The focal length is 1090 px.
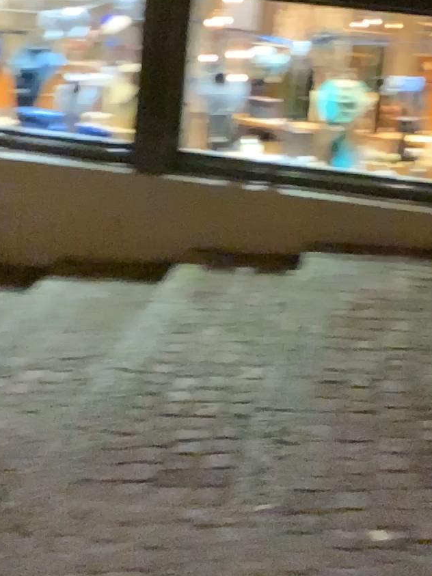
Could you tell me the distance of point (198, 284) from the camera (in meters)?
5.00

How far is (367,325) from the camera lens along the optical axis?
4.34 meters

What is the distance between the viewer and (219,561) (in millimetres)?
2806

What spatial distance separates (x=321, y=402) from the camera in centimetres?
369

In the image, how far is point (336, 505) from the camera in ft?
9.97

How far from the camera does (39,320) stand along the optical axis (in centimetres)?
472

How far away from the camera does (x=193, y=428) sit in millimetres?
3578
